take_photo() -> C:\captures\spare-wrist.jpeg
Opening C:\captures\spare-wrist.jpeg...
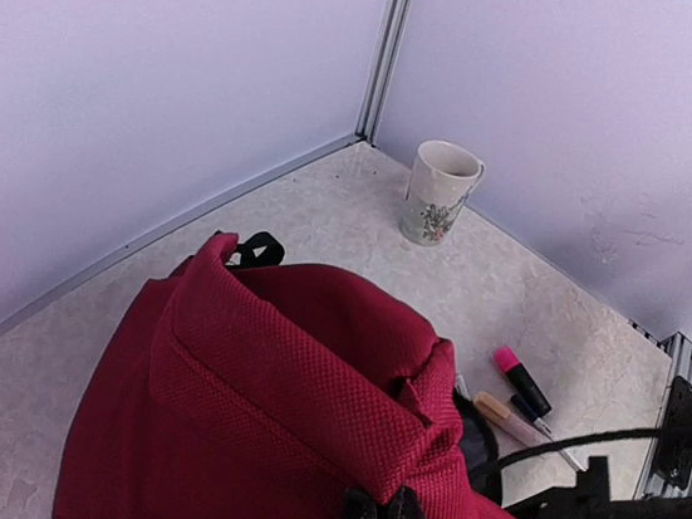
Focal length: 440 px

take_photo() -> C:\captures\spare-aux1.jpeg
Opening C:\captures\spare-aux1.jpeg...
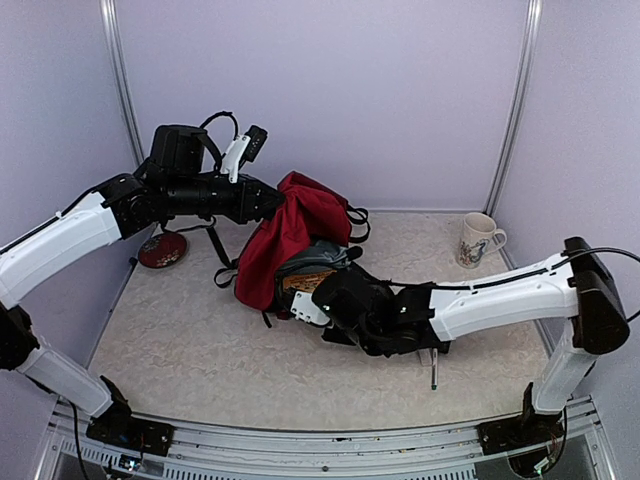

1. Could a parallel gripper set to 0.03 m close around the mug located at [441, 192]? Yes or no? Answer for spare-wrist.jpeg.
no
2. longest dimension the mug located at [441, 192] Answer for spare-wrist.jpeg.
0.159 m
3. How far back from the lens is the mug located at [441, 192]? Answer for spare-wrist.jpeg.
0.592 m
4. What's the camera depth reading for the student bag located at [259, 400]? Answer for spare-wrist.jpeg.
0.100 m
